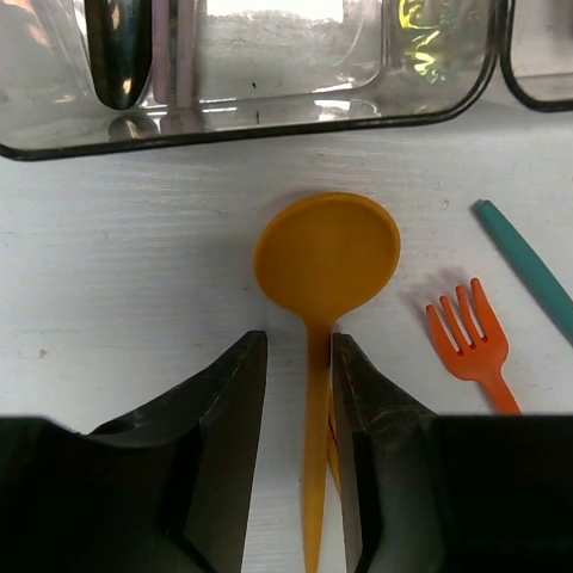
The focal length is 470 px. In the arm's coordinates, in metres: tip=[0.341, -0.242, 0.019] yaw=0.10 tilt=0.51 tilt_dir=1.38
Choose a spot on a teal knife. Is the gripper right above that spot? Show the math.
Teal knife: at (529, 267)
Going straight down, the gripper lands at: (296, 337)
Gap right in the image ≈ 0.076 m
Gap up in the image ≈ 0.022 m
Image right, in the arm's axes = (cos(yaw), sin(yaw)) = (cos(0.10), sin(0.10)) = (0.995, 0.100)
Image up, in the arm's axes = (-sin(yaw), cos(yaw)) = (-0.100, 0.995)
Move = gap right × image right + gap up × image up = 0.076 × (0.995, 0.100) + 0.022 × (-0.100, 0.995) = (0.073, 0.029) m
Target = tip + move = (0.341, -0.242) + (0.073, 0.029) = (0.414, -0.213) m
Length of the move = √(0.073² + 0.029²) = 0.079 m
Lined up (within 0.02 m)? 0.079 ≥ 0.02, so no
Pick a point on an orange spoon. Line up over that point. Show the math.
Orange spoon: at (327, 253)
Going straight down, the gripper lands at: (296, 337)
Gap right in the image ≈ 0.008 m
Gap up in the image ≈ 0.031 m
Image right, in the arm's axes = (cos(yaw), sin(yaw)) = (cos(0.10), sin(0.10)) = (0.995, 0.100)
Image up, in the arm's axes = (-sin(yaw), cos(yaw)) = (-0.100, 0.995)
Move = gap right × image right + gap up × image up = 0.008 × (0.995, 0.100) + 0.031 × (-0.100, 0.995) = (0.005, 0.032) m
Target = tip + move = (0.341, -0.242) + (0.005, 0.032) = (0.346, -0.210) m
Length of the move = √(0.005² + 0.032²) = 0.032 m
Lined up already (within 0.02 m)? 0.032 ≥ 0.02, so no
